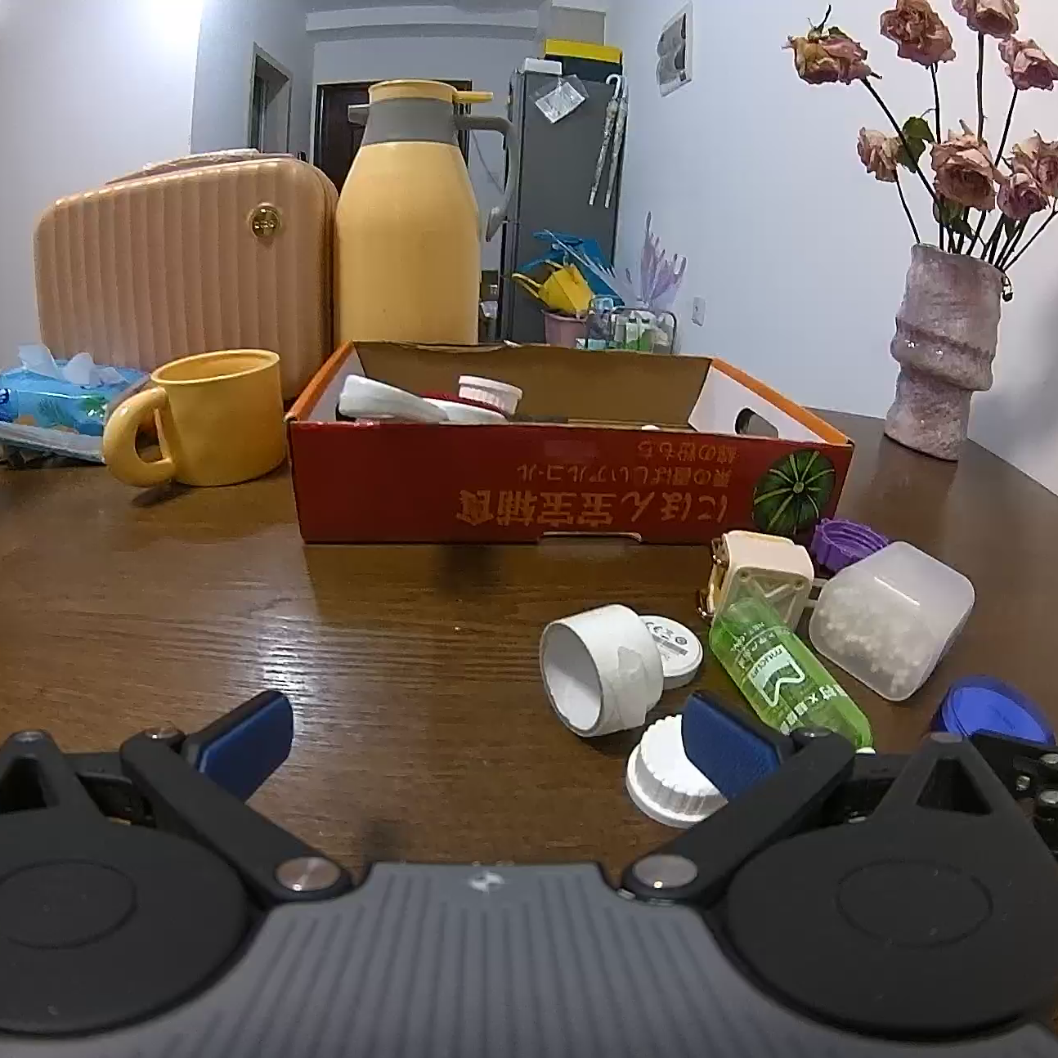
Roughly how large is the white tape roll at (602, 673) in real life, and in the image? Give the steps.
True span ~ 4.2 cm
Edge pixels: (585, 612), (619, 730)
Apparent span = sqrt((619 - 585)**2 + (730 - 612)**2) = 123 px
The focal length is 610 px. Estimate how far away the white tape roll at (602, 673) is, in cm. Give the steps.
Depth = focal length * true span / apparent span = 610 * 4.2 / 123 = 20.8 cm
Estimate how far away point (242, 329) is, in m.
0.495
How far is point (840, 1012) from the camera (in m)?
0.035
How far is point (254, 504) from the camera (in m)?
0.372
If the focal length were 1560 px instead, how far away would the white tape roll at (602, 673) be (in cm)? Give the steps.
Depth = focal length * true span / apparent span = 1560 * 4.2 / 123 = 53.3 cm
